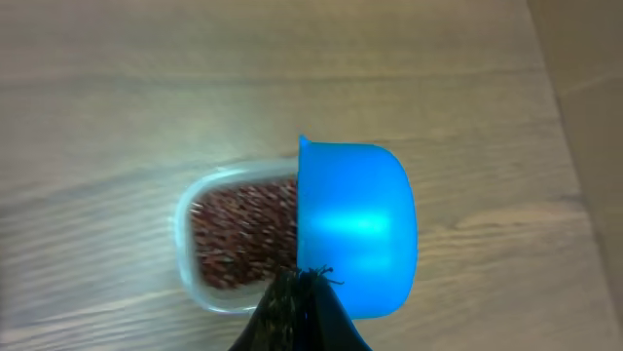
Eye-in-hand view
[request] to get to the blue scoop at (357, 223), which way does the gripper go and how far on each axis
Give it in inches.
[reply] Right by 0.7 in, then up by 0.4 in, then forward by 0.7 in.
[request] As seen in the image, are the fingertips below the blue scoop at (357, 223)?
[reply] Yes.
